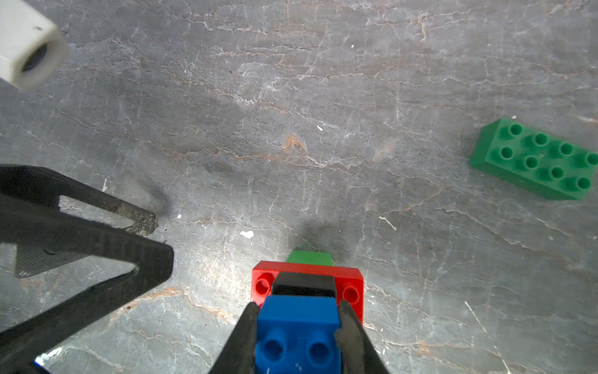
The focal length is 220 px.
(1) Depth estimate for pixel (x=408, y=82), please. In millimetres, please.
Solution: 182
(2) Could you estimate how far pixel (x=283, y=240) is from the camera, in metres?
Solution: 0.184
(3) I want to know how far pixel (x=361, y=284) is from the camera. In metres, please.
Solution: 0.122
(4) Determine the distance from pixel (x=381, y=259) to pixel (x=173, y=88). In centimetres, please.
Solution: 23.3
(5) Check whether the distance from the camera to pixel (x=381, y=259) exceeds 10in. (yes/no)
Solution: No.
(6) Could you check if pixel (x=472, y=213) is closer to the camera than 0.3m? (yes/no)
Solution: Yes.
